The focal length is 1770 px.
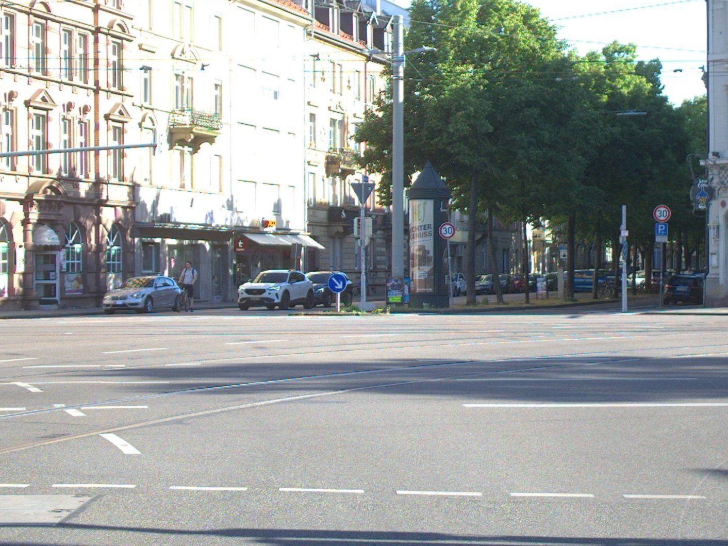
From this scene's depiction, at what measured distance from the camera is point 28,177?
67004 mm

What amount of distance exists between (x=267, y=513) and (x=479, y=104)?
58080 mm

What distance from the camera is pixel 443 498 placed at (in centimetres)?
1071

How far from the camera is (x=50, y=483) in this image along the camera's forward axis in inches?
437

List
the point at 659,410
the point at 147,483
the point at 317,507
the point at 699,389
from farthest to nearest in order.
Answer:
the point at 699,389 → the point at 659,410 → the point at 147,483 → the point at 317,507

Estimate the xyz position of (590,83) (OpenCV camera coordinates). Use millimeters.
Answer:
(8972, -7482, 69953)

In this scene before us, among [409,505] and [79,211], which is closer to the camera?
[409,505]

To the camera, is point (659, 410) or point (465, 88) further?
point (465, 88)

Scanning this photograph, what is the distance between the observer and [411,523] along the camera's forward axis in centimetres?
981

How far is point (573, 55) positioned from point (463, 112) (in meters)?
5.67

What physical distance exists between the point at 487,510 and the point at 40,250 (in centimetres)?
5883

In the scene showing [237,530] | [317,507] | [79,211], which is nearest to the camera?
[237,530]

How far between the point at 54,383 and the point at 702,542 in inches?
453

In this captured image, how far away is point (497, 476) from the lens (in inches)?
465

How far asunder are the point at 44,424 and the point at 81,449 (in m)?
2.02

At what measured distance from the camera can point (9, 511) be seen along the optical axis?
9.84 meters

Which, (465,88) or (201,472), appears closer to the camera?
(201,472)

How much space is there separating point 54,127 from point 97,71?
4.03 metres

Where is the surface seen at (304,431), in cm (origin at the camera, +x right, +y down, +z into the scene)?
(-48, 128, 1443)

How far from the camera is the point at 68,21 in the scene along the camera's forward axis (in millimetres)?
70190

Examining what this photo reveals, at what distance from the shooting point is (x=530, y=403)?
17.2 meters

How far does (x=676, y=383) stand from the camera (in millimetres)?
19863

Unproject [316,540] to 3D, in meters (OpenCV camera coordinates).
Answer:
(-0.24, 1.37, 9.09)
